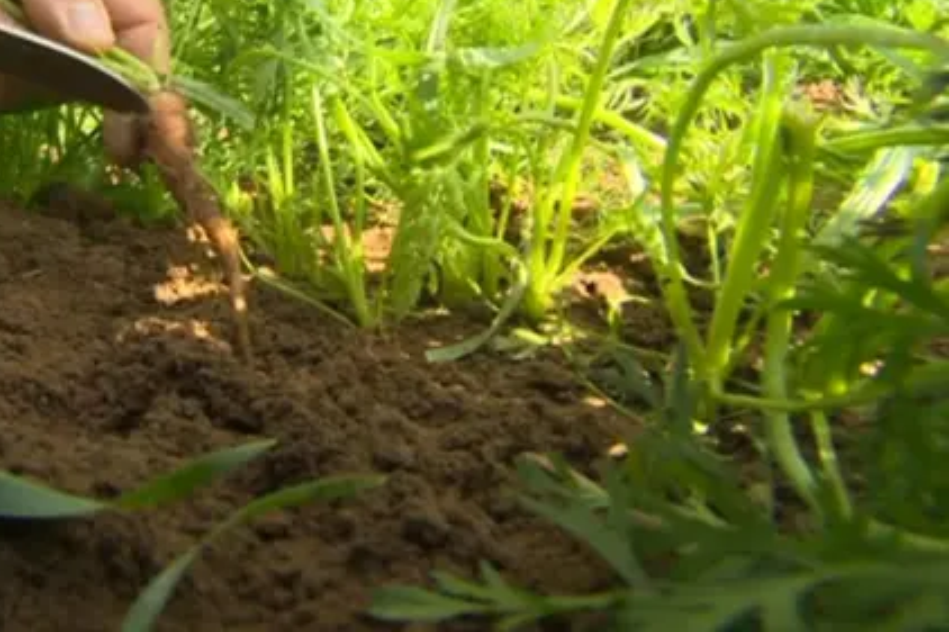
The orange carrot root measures 0.011 m across.
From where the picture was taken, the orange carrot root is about 0.661 m away.
